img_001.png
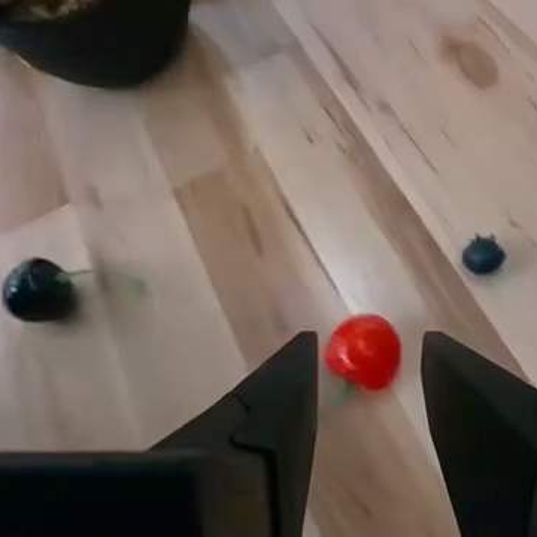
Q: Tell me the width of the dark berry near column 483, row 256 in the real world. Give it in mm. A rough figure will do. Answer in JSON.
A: {"estimate_mm": 14}
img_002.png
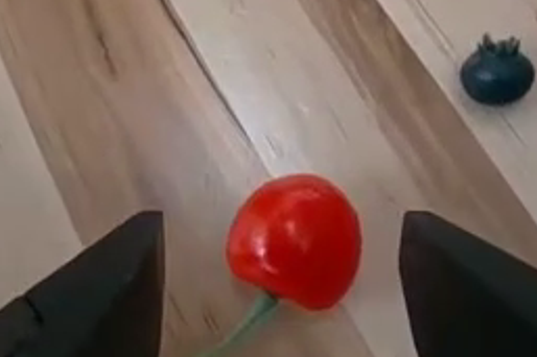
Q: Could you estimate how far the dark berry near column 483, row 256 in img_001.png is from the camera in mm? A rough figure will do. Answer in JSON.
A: {"estimate_mm": 180}
